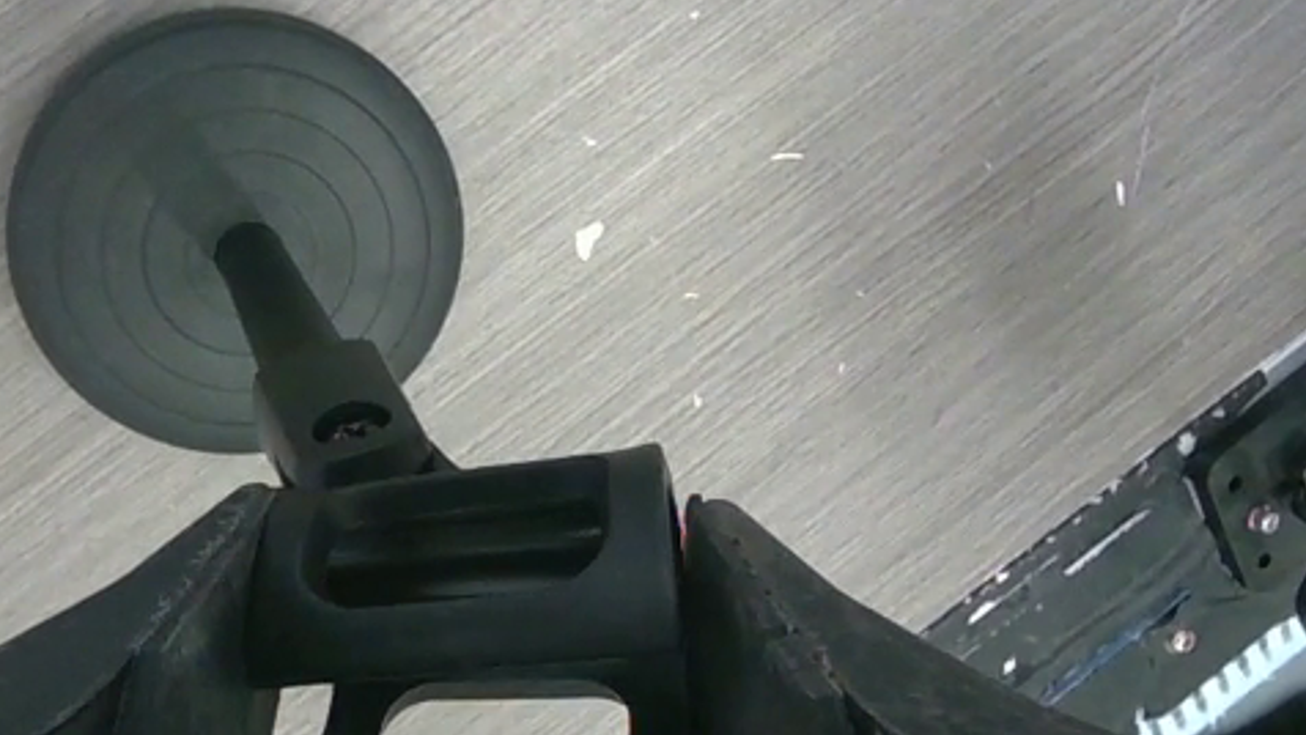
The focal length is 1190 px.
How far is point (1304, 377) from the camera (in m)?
0.43
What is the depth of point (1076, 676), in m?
0.44
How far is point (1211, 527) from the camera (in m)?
0.44
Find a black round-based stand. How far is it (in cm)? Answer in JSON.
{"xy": [229, 122], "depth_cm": 28.3}
